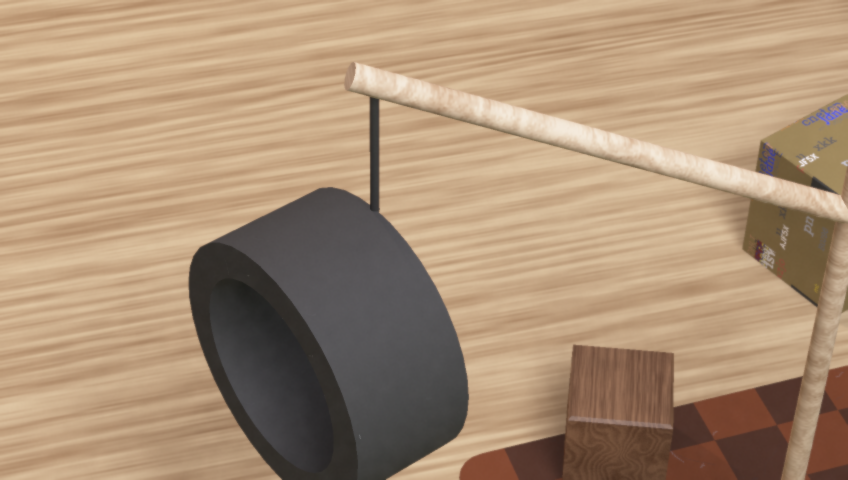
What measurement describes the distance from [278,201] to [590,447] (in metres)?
0.260

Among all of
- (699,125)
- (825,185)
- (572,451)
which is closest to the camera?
(572,451)

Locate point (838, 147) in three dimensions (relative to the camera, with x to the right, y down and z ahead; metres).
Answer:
(0.212, -0.047, 1.005)

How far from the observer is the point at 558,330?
1.015 m

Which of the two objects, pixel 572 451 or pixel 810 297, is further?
pixel 810 297

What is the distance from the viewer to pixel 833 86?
1169 millimetres

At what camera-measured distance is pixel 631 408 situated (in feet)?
2.982

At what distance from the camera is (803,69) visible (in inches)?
46.47

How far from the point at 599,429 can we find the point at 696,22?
388 mm

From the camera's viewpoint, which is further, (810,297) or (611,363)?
(810,297)

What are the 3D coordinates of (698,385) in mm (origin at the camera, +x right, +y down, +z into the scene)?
(138, 73, 988)

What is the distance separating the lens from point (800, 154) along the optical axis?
1000mm

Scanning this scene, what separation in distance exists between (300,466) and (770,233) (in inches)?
16.11

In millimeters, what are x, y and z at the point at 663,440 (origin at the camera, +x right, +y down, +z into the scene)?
(111, 93, 908)

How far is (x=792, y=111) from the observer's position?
3.775 feet

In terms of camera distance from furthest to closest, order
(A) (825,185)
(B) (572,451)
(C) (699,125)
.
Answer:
(C) (699,125), (A) (825,185), (B) (572,451)

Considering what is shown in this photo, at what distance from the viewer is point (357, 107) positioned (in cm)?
114.8

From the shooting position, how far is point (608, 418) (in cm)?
90.4

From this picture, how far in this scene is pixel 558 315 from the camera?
3.357 ft

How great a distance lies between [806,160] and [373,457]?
0.410 metres

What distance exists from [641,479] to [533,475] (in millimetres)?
52

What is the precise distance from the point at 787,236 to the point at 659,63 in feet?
0.641

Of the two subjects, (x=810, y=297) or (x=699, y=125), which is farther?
(x=699, y=125)
